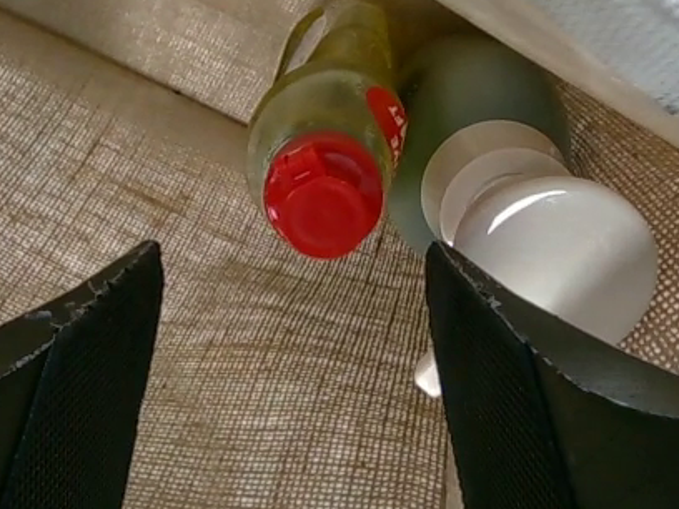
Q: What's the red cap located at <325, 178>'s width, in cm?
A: approximately 3.0 cm
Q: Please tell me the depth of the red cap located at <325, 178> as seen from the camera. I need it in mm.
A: approximately 151 mm
